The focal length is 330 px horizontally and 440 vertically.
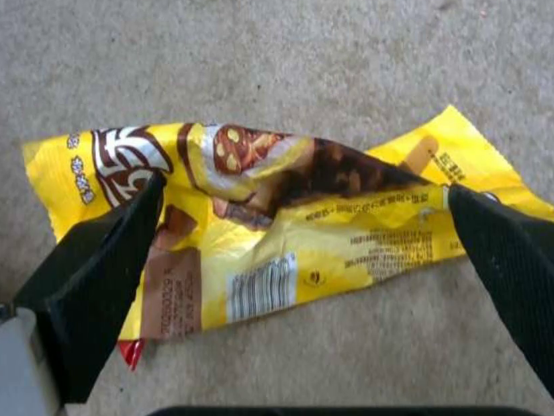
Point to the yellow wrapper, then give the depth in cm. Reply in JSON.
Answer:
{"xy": [282, 239], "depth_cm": 14.2}

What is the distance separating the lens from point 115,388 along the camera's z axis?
14.9 cm

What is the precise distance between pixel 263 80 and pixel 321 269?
10.1cm

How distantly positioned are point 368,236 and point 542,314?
73 mm

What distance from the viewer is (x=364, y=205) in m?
0.140

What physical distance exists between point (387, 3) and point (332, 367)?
0.179 meters

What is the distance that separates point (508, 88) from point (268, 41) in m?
0.152

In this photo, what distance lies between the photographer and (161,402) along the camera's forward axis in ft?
0.480

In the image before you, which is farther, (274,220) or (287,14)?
(287,14)

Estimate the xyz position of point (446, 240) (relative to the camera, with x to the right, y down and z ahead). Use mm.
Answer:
(79, 11, 150)

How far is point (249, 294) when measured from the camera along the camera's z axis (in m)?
0.140

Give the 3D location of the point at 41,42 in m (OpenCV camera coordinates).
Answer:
(-0.154, -0.081, 0.213)

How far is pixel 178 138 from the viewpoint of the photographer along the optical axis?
0.384 feet

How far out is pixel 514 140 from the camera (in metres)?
0.187

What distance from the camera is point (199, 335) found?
15.4 cm

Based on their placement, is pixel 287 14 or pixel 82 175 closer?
pixel 82 175

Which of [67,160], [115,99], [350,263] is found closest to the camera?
[67,160]

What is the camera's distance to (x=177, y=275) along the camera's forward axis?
0.139 metres
